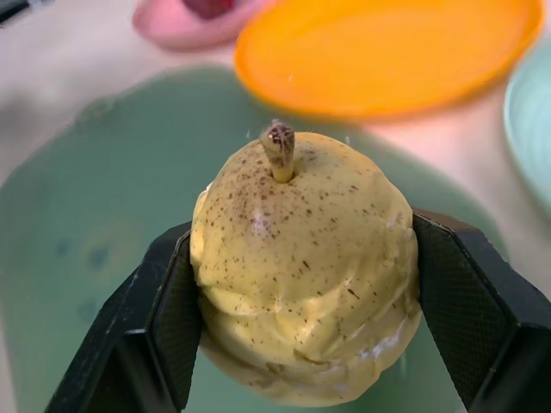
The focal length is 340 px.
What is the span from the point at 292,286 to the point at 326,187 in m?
0.02

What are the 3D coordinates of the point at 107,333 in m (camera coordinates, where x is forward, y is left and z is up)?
(0.058, 0.028, -0.022)

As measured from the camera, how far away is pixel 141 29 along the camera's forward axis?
14.69 inches

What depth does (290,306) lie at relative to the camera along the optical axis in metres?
0.07

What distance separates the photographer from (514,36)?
0.648 ft

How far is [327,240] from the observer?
0.07m

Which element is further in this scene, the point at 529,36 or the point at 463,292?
the point at 529,36

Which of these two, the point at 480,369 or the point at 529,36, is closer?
the point at 480,369

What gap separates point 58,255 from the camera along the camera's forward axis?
21.1 cm

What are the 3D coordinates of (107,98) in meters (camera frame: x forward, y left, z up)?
(0.317, 0.154, 0.101)

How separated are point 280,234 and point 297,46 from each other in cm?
25.2

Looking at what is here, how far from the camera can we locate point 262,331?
0.07m

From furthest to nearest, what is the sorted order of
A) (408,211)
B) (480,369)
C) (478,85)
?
(478,85)
(408,211)
(480,369)

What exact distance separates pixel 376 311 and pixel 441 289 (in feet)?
0.05

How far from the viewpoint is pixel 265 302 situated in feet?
0.22

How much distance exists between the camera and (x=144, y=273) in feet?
0.22

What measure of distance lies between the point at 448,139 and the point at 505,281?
0.14 meters

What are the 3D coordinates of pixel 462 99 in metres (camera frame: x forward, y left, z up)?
(0.191, -0.109, 0.061)

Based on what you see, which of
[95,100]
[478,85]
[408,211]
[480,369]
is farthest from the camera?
[95,100]

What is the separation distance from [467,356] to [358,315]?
0.02 m

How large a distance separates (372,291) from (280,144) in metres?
0.04

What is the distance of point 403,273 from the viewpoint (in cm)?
7.6

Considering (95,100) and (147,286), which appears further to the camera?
(95,100)
